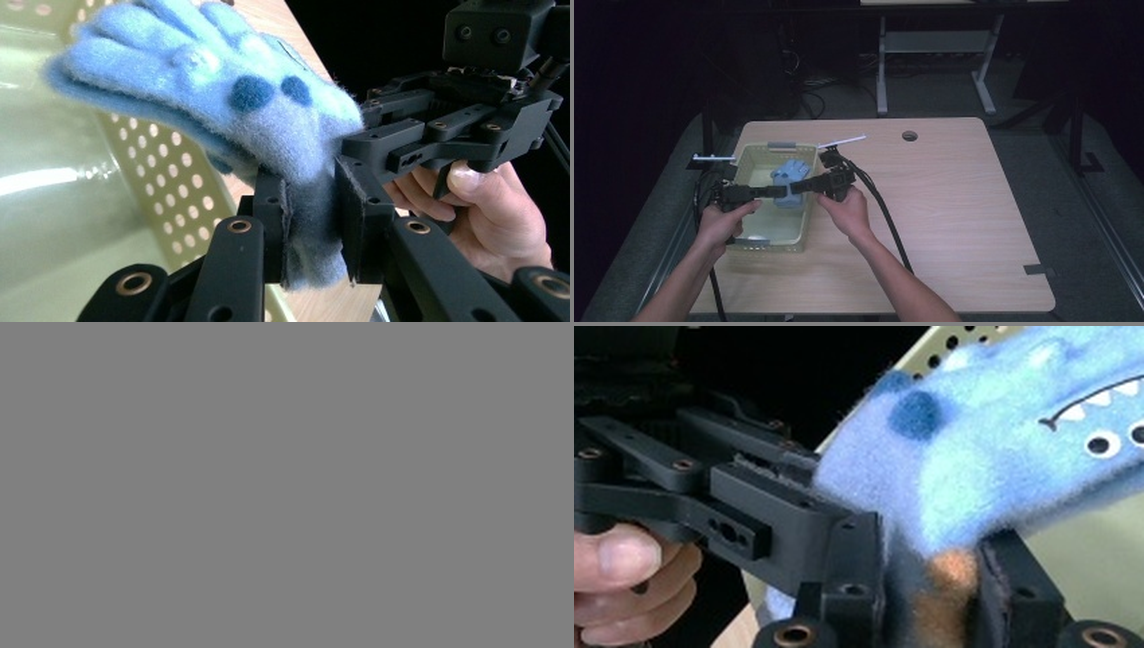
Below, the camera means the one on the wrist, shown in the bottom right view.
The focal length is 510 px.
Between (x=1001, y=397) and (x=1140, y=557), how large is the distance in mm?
185

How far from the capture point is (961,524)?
0.087m

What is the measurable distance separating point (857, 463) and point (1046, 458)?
0.181 feet

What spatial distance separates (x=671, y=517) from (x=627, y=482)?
0.014 metres

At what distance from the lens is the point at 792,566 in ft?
0.391

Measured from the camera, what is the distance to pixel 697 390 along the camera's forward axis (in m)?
0.198

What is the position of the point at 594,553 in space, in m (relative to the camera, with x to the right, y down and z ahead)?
(-0.076, 0.019, 0.148)

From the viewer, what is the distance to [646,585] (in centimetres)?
18.5

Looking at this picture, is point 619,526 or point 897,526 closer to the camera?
point 897,526

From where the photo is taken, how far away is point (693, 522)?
12.9cm

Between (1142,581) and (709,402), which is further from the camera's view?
(1142,581)

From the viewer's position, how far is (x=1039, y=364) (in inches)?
3.66

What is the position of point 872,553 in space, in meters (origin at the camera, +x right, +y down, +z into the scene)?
(0.002, 0.011, 0.082)

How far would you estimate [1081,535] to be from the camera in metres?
0.262

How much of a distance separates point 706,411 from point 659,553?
58 mm

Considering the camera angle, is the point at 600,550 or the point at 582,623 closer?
the point at 600,550

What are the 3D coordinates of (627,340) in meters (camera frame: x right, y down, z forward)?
(-0.081, -0.051, 0.182)

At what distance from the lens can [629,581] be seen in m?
0.150

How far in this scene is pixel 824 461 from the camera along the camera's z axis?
0.137m

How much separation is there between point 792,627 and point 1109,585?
218mm

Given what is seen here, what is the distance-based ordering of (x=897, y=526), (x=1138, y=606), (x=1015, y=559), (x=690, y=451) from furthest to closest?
(x=1138, y=606) > (x=690, y=451) > (x=897, y=526) > (x=1015, y=559)

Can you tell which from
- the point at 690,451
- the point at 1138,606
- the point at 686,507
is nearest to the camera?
the point at 686,507
